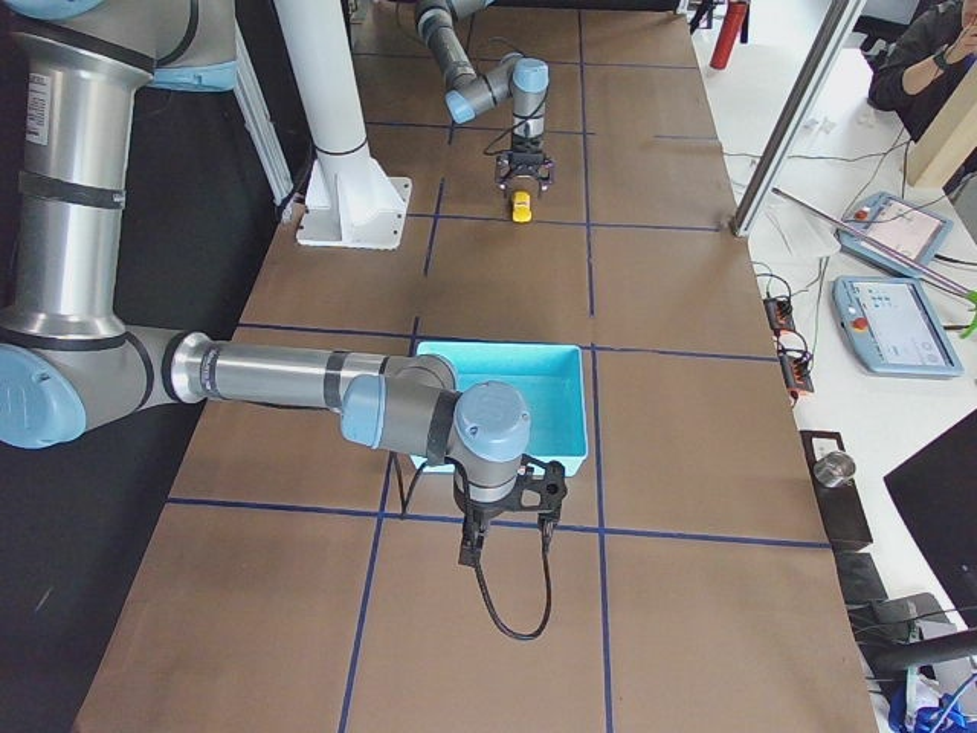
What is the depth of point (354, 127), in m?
1.243
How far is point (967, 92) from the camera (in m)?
1.528
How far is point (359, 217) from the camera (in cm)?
143.1
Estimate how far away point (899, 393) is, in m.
1.296
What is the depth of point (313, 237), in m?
1.416
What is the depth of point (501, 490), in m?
0.635
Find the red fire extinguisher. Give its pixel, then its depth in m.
(721, 57), 2.087 m
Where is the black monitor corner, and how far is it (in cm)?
(936, 487), 89.8 cm
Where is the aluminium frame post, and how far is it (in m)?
(840, 23), 1.016 m
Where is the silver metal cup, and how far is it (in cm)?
(831, 469), 108.0 cm
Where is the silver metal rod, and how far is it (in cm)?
(878, 243), 149.7 cm
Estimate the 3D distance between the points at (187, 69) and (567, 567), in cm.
90.0
